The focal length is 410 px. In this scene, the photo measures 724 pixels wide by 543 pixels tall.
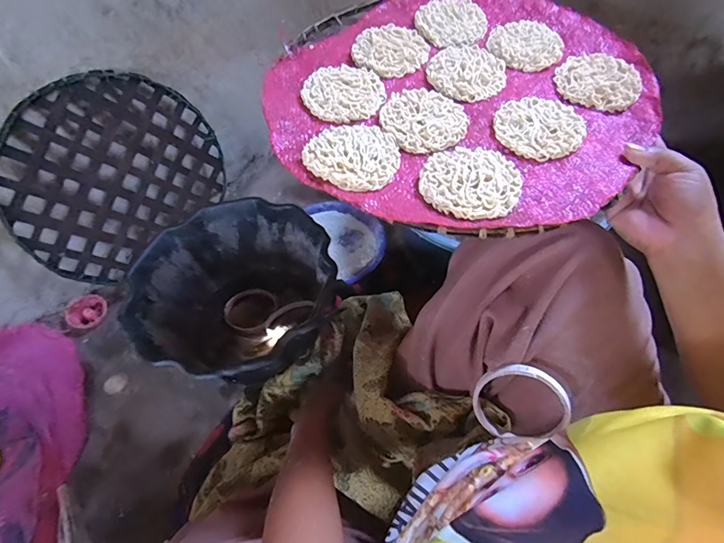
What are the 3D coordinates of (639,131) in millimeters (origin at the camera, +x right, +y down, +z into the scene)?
(242, -122, 338)

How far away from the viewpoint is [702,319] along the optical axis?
1.066 feet

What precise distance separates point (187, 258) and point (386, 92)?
0.440 metres

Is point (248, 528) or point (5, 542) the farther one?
point (5, 542)

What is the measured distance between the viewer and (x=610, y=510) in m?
0.233

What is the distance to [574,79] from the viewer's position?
367 millimetres

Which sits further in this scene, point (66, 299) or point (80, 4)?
point (66, 299)

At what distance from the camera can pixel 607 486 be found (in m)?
0.244

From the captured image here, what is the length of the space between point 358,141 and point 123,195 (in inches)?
23.18

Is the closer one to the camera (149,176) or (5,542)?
(5,542)

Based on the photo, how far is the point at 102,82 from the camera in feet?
2.156

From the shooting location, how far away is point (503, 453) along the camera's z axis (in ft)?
1.210

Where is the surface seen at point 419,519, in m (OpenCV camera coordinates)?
(0.052, 0.218, 0.371)

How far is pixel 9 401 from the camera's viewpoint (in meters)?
0.717

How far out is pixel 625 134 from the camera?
34.1 centimetres

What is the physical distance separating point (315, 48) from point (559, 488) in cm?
43.0

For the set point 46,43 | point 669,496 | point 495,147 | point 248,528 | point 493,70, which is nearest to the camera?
point 669,496

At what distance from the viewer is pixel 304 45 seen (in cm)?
41.3

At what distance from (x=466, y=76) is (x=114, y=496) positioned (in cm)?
72.6

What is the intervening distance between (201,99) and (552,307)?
73.6 centimetres

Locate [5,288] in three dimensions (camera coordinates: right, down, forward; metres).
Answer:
(-0.563, 0.026, 0.699)

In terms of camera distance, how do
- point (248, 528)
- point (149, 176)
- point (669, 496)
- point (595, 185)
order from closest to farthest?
point (669, 496) → point (595, 185) → point (248, 528) → point (149, 176)

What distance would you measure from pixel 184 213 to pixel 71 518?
502 millimetres
